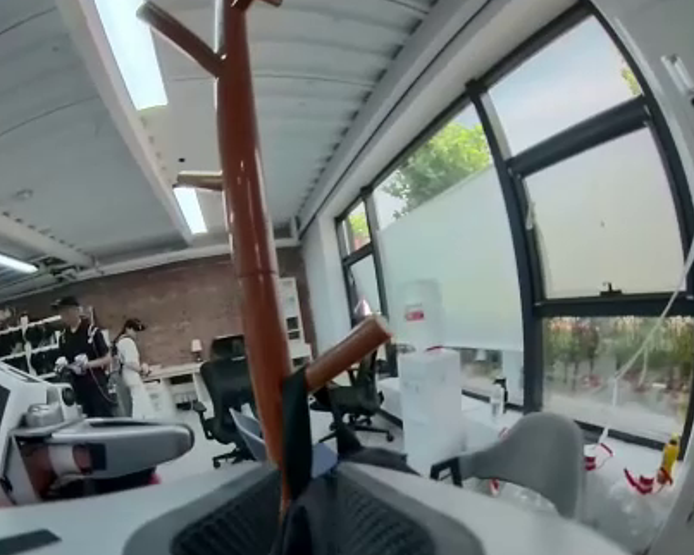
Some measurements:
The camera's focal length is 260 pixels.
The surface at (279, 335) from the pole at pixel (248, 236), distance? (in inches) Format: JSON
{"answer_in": 2.8}
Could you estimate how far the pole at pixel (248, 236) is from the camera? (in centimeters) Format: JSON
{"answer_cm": 17.0}
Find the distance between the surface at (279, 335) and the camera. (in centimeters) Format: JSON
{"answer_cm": 16.7}
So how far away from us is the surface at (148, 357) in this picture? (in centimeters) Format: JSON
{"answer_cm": 349.0}
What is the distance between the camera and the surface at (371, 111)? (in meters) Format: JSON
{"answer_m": 2.173}
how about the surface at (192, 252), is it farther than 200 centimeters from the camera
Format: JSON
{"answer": true}
